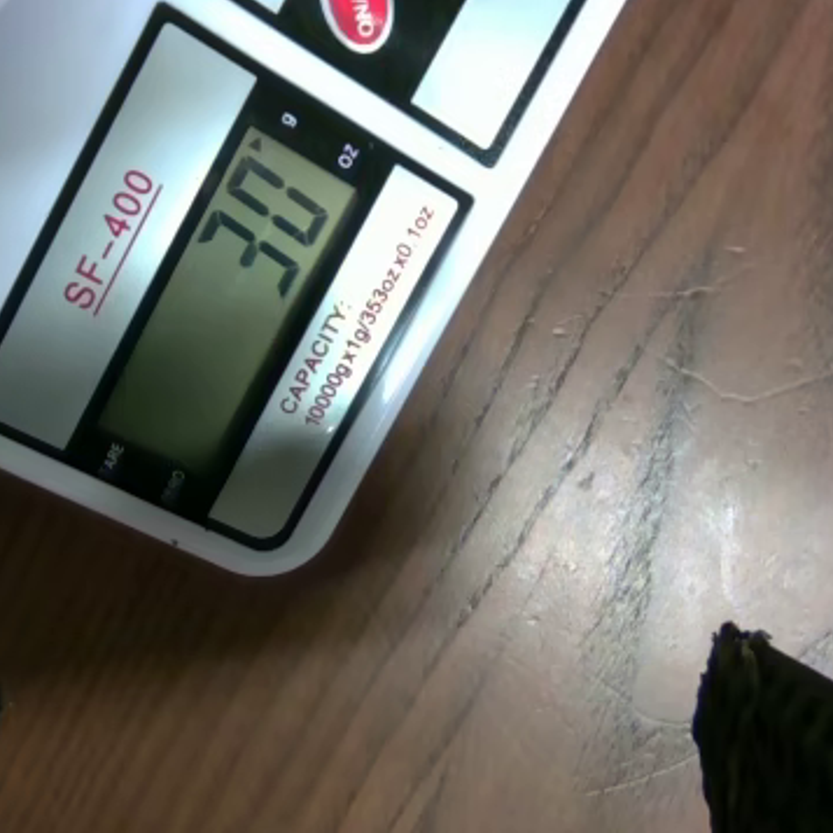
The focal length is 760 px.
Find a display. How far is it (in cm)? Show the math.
Pixel: (246, 271)
Opposite edges: (155, 453), (307, 161)
Span in the image = sqrt((307 - 155)^2 + (453 - 161)^2) = 329 px
Physical span ≈ 5.2 cm
Distance from the camera = focal length * physical span / span in the image = 760 * 5.2 / 329 = 12.0 cm
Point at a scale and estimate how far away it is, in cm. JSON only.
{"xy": [122, 264], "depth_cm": 11.6}
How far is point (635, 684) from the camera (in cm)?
15.5
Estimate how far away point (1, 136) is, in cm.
11.0
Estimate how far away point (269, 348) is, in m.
0.123
